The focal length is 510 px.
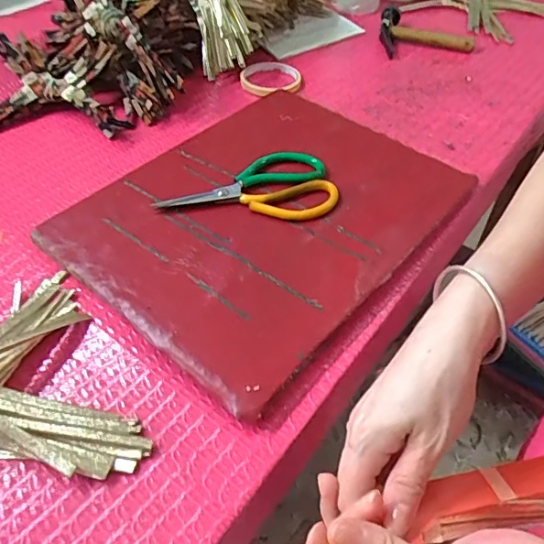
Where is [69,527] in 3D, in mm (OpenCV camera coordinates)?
(-142, 178, 357)

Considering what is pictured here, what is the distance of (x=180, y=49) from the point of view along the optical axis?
75.3 centimetres

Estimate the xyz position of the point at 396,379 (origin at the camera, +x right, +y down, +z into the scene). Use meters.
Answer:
(0.065, 0.057, 0.265)

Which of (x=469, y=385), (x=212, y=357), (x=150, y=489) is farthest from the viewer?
(x=212, y=357)

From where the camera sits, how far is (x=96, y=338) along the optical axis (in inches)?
18.33

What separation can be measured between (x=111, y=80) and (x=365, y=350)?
511 mm

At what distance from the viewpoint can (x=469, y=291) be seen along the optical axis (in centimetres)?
27.7

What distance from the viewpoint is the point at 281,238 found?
52.2cm

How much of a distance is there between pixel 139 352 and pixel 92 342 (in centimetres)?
4.8

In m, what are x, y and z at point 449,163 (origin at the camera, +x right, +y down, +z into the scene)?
(0.228, -0.139, 0.655)

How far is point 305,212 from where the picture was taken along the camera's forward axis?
546 millimetres

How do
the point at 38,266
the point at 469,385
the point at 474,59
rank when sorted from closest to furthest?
1. the point at 469,385
2. the point at 38,266
3. the point at 474,59

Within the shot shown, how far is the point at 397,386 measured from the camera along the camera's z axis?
0.261 metres

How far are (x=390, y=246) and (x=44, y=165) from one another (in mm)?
427

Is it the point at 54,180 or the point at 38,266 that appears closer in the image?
the point at 38,266

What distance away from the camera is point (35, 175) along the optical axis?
0.624 m

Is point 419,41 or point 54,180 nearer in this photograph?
point 54,180

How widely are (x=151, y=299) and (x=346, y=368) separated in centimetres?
18.6

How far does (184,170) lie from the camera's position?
0.593 m

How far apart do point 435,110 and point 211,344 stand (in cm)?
50.4

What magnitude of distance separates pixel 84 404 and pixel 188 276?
14.4cm

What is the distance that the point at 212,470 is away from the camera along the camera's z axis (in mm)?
384

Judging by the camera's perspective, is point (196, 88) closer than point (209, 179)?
No
